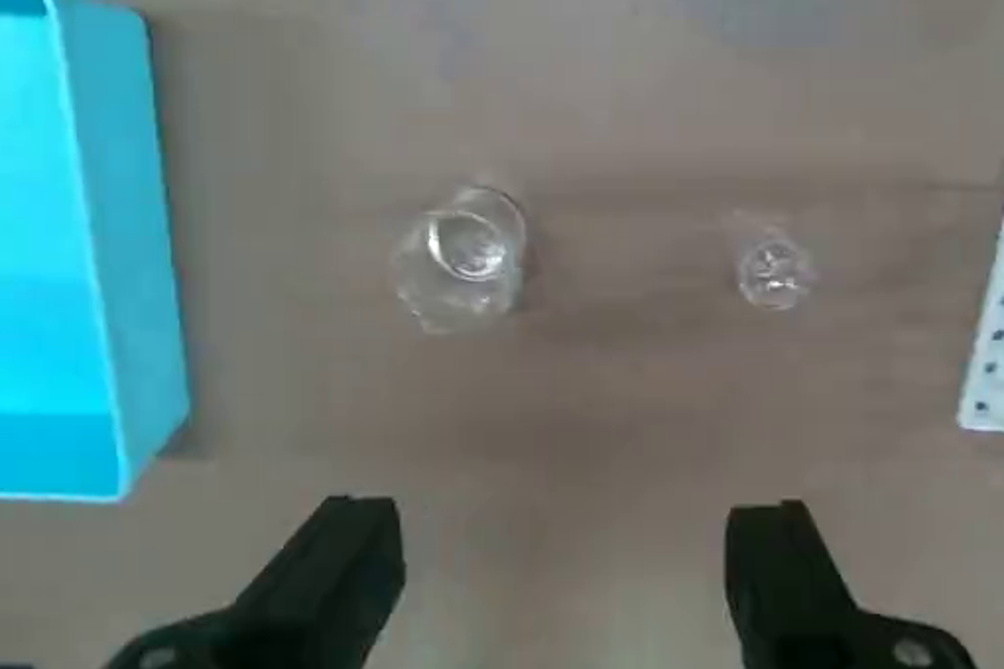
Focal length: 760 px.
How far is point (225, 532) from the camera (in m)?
0.626
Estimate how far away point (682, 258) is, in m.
0.567
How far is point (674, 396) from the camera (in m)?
0.599
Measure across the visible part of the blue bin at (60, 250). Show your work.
True span ≈ 31.9 cm
Edge pixels: (86, 0), (86, 500)
Span in the image = 500 − 0 = 500 px
